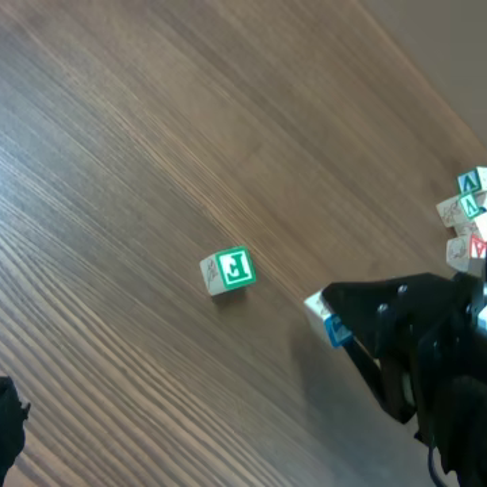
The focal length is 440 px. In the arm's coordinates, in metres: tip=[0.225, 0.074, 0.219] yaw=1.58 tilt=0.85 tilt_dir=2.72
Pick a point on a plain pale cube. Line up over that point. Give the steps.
Plain pale cube: pixel (325, 323)
Going straight down, the gripper lands at: (83, 383)
Error right in the image ~ 0.160 m
Error up in the image ~ 0.045 m
Image right, in the arm's axes = (cos(yaw), sin(yaw)) = (cos(1.58), sin(1.58)) = (-0.009, 1.000)
Image up, in the arm's axes = (-sin(yaw), cos(yaw)) = (-1.000, -0.009)
Move = error right * image right + error up * image up = 0.160 * (-0.009, 1.000) + 0.045 * (-1.000, -0.009) = (-0.046, 0.160) m
Goal = tip + move = (0.225, 0.074) + (-0.046, 0.160) = (0.179, 0.234) m
Distance to move = sqrt((-0.046)**2 + 0.160**2) = 0.166 m
Lined up already (within 0.02 m)? 0.166 >= 0.02, so no
